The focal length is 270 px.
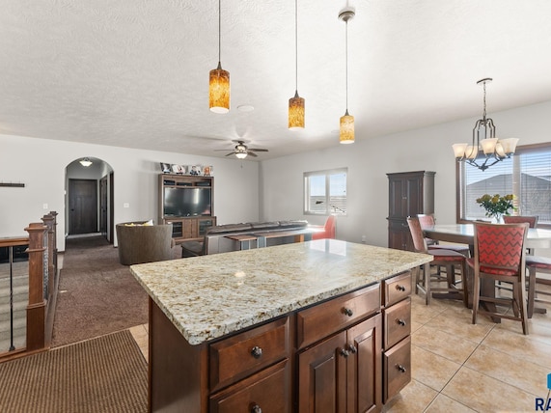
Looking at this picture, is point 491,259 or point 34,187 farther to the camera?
point 34,187

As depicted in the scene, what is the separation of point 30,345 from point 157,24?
2.92 meters

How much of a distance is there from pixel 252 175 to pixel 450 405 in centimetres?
854

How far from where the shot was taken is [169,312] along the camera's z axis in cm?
93

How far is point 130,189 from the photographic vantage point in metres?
7.25

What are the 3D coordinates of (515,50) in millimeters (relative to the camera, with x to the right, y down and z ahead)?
(2322, -1510, 2677)

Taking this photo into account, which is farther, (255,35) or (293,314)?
(255,35)

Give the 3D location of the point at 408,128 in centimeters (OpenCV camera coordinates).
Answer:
(270, -158, 557)

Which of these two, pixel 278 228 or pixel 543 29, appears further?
pixel 278 228

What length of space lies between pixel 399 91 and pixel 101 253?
6796 millimetres

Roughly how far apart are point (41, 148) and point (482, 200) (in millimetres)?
8426

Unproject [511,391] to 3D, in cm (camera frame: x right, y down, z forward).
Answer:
(156, 122, 183)

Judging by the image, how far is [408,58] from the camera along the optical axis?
9.15 feet

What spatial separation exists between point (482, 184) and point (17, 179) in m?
9.28

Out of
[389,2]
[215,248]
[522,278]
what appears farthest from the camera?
[215,248]

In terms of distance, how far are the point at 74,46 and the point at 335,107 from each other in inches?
129

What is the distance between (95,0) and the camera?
1.94m

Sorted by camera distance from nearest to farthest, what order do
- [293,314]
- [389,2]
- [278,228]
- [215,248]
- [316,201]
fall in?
[293,314] → [389,2] → [215,248] → [278,228] → [316,201]

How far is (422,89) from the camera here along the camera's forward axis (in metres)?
3.56

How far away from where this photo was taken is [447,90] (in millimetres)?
3595

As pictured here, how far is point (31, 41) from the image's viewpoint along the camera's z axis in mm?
2402

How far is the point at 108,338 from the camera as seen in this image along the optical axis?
2.50m

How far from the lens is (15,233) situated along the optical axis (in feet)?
18.9
